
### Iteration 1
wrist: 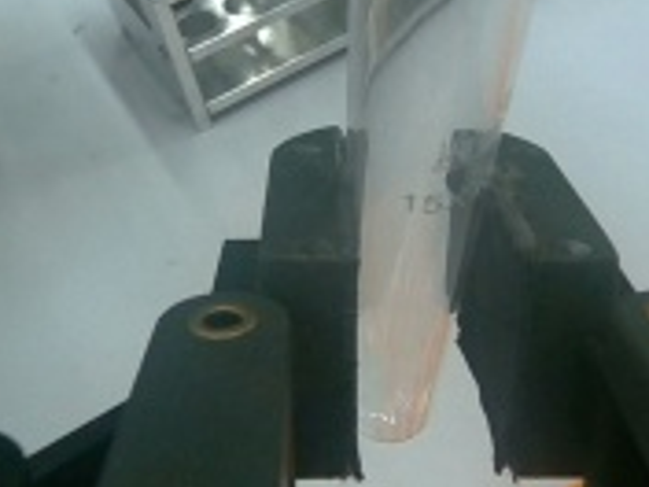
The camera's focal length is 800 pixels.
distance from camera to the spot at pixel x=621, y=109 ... 33.0 cm.
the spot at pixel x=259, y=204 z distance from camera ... 32.8 cm.
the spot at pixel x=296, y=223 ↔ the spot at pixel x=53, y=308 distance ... 24.9 cm.

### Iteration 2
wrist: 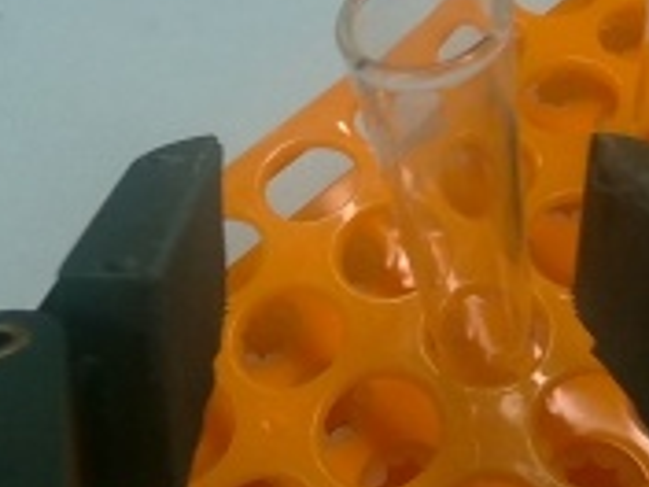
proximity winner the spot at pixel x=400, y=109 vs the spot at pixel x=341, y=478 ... The spot at pixel x=400, y=109.

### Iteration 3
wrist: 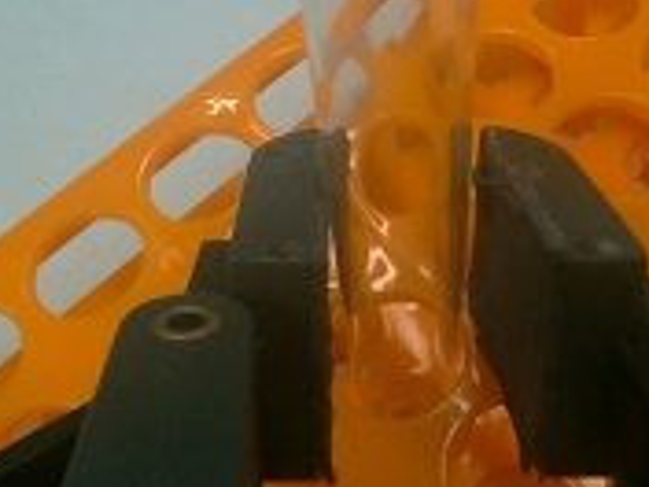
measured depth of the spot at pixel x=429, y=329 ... 9.0 cm.
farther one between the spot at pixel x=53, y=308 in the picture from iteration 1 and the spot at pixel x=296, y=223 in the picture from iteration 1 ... The spot at pixel x=53, y=308 in the picture from iteration 1.
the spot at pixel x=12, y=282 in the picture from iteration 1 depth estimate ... 32.3 cm.
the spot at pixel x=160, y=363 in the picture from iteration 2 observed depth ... 7.6 cm.
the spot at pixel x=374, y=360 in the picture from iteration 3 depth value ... 9.1 cm.
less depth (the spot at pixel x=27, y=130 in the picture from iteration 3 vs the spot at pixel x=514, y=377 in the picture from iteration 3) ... The spot at pixel x=514, y=377 in the picture from iteration 3.
